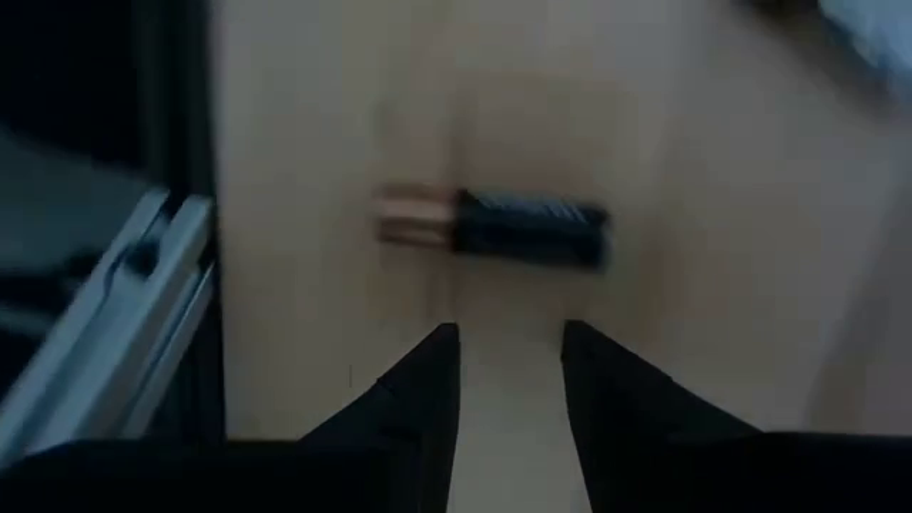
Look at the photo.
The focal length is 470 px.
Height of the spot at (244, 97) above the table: 0.0 cm
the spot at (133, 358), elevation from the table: 2.2 cm
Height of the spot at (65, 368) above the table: 3.0 cm
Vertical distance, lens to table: 10.4 cm
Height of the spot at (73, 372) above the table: 2.9 cm
